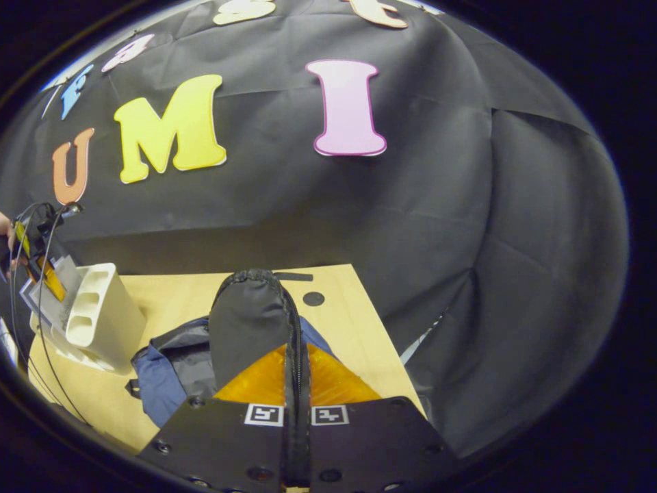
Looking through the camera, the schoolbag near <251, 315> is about 16.4 centimetres away.
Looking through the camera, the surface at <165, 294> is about 52.9 centimetres away.
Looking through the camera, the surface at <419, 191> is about 54.6 centimetres away.
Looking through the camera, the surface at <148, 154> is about 41.5 centimetres away.
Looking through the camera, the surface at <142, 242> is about 53.2 centimetres away.
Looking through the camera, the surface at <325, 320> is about 49.3 centimetres away.
